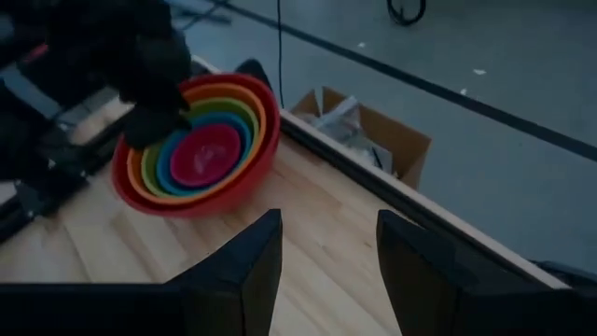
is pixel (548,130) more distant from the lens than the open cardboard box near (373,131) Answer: yes
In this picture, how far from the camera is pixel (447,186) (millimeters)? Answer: Around 1359mm.
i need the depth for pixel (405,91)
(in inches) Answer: It's roughly 68.0in from the lens.
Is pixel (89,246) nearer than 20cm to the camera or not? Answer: no
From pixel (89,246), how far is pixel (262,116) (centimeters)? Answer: That's roughly 36.7cm.
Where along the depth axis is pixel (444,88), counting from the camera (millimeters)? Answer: Around 1681mm.
